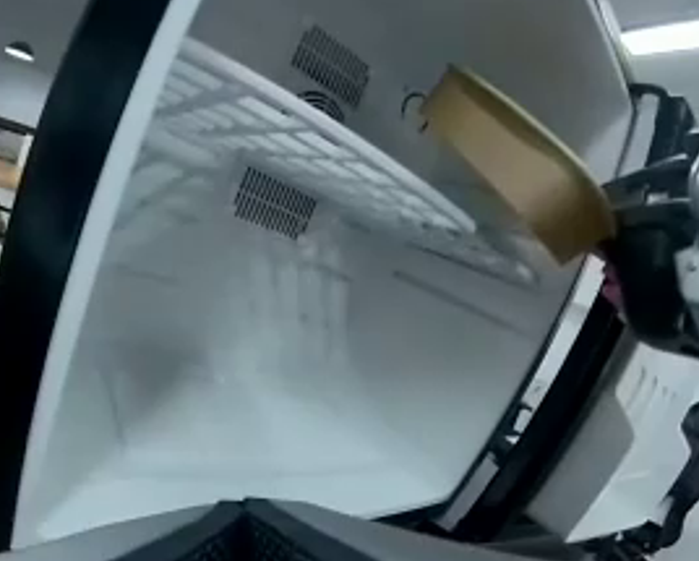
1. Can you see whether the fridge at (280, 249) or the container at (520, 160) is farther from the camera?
the fridge
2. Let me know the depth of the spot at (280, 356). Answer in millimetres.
about 441 millimetres
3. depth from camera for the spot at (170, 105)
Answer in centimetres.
about 21.3 centimetres
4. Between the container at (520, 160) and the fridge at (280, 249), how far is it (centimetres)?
about 23.8 centimetres
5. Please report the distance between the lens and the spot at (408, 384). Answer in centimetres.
about 43.8 centimetres
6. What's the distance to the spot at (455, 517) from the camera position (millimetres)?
about 375 millimetres
